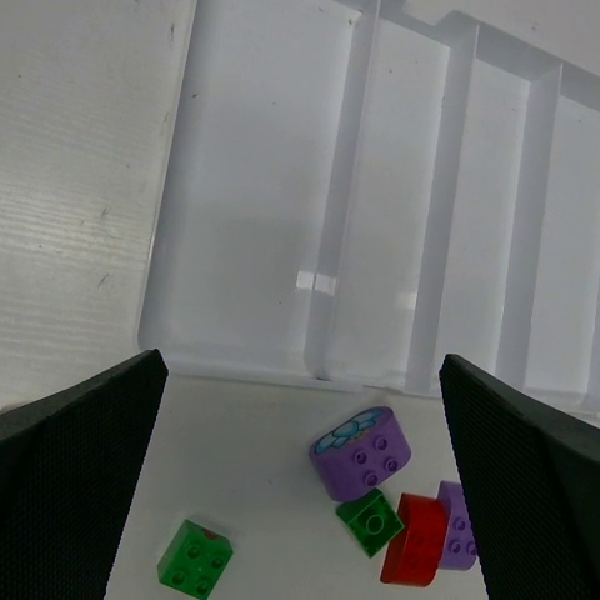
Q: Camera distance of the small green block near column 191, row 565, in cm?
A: 28.0 cm.
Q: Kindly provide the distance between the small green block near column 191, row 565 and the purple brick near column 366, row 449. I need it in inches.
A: 4.8 in.
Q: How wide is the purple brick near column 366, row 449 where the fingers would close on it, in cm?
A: 5.8 cm.
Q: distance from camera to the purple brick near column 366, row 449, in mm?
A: 300 mm.
